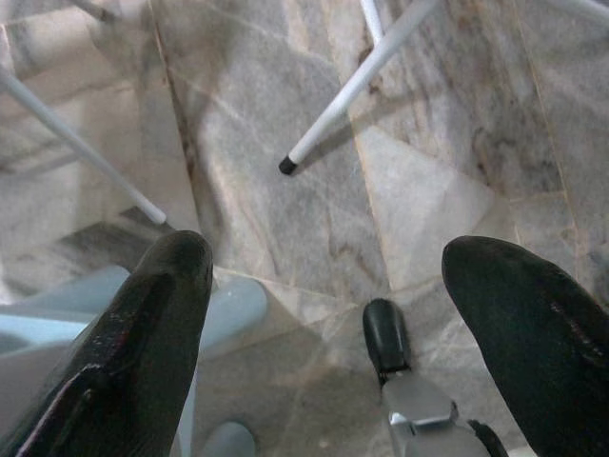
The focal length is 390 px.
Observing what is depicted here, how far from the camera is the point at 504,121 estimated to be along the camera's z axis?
2.140 ft

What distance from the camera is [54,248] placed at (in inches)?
28.30

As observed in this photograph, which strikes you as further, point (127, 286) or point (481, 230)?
point (481, 230)

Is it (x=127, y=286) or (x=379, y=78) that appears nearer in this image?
(x=127, y=286)

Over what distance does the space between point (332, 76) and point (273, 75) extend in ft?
0.34

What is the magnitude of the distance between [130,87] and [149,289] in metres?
0.75

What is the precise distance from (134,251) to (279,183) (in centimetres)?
29.3

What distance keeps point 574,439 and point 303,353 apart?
65.2 centimetres

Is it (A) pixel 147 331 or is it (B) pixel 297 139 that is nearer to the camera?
(A) pixel 147 331

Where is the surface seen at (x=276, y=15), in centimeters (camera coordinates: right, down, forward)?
(-5.9, -37.5, 68.1)

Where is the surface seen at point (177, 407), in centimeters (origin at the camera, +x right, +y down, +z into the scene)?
(-2.6, 3.5, 7.6)

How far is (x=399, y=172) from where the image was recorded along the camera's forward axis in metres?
0.67

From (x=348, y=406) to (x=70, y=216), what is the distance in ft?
2.01

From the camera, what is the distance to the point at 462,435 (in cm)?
32.8

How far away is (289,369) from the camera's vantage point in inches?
26.95

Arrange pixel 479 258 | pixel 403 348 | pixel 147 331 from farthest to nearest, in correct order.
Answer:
pixel 403 348 → pixel 479 258 → pixel 147 331

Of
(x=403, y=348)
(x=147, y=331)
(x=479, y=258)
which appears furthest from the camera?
(x=403, y=348)

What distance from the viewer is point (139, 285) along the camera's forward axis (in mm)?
70

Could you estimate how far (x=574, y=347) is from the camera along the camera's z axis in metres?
0.06

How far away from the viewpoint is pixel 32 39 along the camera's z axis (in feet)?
2.38

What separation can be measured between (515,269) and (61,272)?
2.686ft

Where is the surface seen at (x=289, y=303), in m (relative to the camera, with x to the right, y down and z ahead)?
(-0.035, 0.135, 0.688)

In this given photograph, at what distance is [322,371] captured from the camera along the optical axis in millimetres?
678
